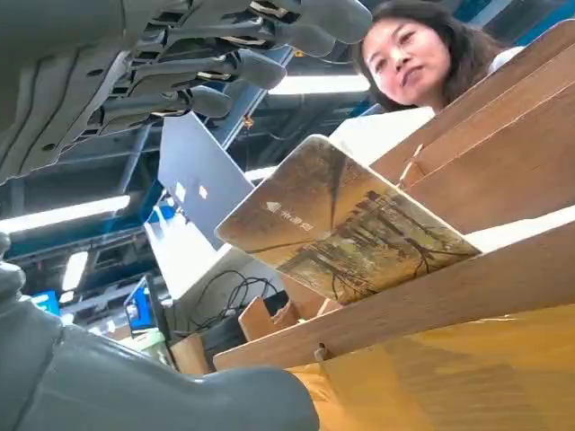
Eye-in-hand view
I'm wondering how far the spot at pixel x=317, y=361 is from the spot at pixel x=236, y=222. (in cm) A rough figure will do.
about 6 centimetres
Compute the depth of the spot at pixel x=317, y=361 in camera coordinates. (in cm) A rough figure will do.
about 13 centimetres
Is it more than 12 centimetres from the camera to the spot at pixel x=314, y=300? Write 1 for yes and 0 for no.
1
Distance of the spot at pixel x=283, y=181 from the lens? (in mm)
about 88 millimetres
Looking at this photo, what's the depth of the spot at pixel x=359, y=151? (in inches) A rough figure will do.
about 17 inches
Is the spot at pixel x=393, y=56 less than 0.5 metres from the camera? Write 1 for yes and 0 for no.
0
